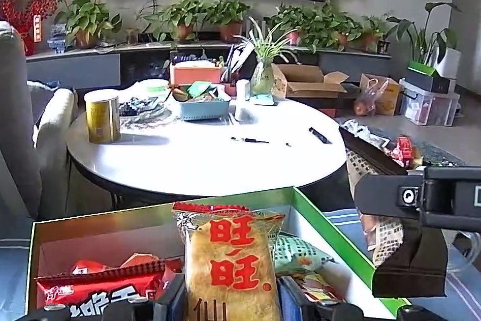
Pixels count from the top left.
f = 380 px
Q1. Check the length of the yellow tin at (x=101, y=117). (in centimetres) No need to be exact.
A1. around 13 centimetres

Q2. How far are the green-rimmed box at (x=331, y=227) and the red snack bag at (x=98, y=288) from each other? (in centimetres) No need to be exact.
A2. around 22 centimetres

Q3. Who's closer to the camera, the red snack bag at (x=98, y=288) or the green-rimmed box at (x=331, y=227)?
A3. the red snack bag

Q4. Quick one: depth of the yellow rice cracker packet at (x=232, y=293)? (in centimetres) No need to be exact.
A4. around 13 centimetres

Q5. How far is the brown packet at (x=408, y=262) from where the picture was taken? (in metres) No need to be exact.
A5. around 0.15 metres

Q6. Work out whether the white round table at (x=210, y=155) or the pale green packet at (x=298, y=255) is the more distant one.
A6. the white round table

